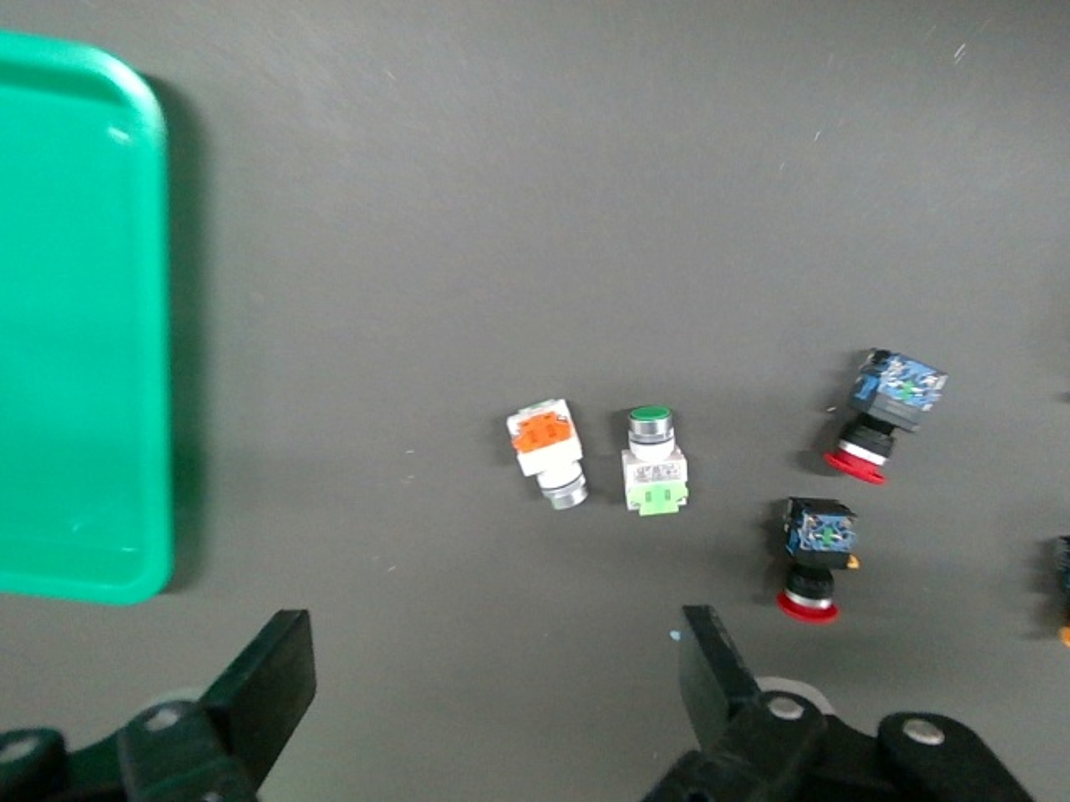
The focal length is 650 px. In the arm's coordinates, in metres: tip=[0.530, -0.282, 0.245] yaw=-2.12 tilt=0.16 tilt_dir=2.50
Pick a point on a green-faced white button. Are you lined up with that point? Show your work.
Green-faced white button: pixel (651, 460)
Where the gripper would land: (527, 420)
Offset right in the picture ≈ 0.074 m
Offset up in the picture ≈ -0.026 m
Picture right, in the arm's axes = (cos(yaw), sin(yaw)) = (cos(-2.12), sin(-2.12)) = (-0.522, -0.853)
Picture up, in the arm's axes = (-sin(yaw), cos(yaw)) = (0.853, -0.522)
Move = offset right × picture right + offset up × picture up = 0.074 × (-0.522, -0.853) + (-0.026) × (0.853, -0.522) = (-0.061, -0.050) m
Target = tip + move = (0.530, -0.282) + (-0.061, -0.050) = (0.469, -0.332) m
Distance to move = √((-0.061)² + (-0.050)²) = 0.079 m
Lined up (within 0.02 m)? 0.079 ≥ 0.02, so no
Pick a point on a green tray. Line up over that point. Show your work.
Green tray: pixel (76, 335)
Where the gripper would land: (527, 420)
Offset right in the picture ≈ -0.278 m
Offset up in the picture ≈ 0.054 m
Picture right, in the arm's axes = (cos(yaw), sin(yaw)) = (cos(-2.12), sin(-2.12)) = (-0.522, -0.853)
Picture up, in the arm's axes = (-sin(yaw), cos(yaw)) = (0.853, -0.522)
Move = offset right × picture right + offset up × picture up = -0.278 × (-0.522, -0.853) + 0.054 × (0.853, -0.522) = (0.191, 0.209) m
Target = tip + move = (0.530, -0.282) + (0.191, 0.209) = (0.721, -0.073) m
Distance to move = √(0.191² + 0.209²) = 0.283 m
Lined up before moving (within 0.02 m)? 0.283 ≥ 0.02, so no
